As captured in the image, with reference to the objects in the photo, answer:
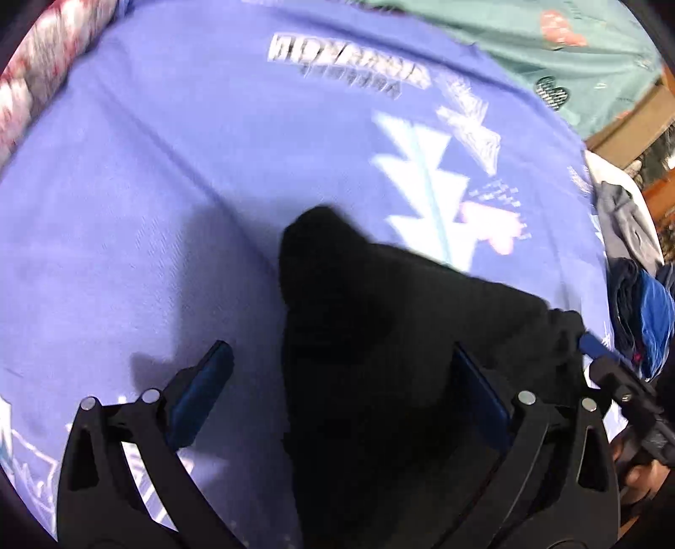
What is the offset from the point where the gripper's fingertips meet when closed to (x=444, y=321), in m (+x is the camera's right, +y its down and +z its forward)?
(0.063, -0.004, 0.009)

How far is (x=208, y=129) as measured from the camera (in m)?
0.136

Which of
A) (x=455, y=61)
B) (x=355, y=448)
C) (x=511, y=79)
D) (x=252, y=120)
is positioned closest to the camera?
(x=355, y=448)

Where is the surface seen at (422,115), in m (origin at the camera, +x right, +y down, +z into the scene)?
(0.082, -0.145, 0.208)

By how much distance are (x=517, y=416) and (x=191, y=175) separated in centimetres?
19.0

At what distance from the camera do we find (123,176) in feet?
0.369

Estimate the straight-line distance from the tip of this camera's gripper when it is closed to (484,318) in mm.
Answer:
104

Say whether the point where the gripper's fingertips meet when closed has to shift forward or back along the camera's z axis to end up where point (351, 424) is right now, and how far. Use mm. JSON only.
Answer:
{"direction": "back", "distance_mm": 23}

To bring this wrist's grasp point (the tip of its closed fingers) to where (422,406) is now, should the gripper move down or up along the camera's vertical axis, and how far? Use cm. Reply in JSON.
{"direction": "down", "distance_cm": 3.6}

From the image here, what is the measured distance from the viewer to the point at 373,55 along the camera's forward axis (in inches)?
7.84

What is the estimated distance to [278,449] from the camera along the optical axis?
0.102 metres

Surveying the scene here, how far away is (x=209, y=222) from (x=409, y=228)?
12.1cm

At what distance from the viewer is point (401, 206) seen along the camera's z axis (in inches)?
6.57

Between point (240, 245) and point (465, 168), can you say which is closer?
point (240, 245)

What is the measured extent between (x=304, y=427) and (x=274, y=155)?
0.154 m

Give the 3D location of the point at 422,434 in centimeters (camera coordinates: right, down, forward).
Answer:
(4.4, 8.6, 10.8)

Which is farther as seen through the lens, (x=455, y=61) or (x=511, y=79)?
(x=511, y=79)

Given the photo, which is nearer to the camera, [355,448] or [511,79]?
[355,448]

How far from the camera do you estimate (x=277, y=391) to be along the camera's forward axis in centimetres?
11.1

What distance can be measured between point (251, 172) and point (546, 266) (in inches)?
11.48

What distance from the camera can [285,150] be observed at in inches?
5.93

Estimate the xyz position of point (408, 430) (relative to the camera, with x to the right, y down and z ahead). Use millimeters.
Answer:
(36, 82, 108)

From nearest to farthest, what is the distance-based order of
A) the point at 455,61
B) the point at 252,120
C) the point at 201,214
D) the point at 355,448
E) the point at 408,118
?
the point at 355,448 → the point at 201,214 → the point at 252,120 → the point at 408,118 → the point at 455,61

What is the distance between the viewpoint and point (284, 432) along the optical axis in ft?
0.347

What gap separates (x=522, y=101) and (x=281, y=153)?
491 millimetres

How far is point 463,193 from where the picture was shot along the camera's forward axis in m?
0.195

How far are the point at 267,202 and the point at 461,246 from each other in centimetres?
13.7
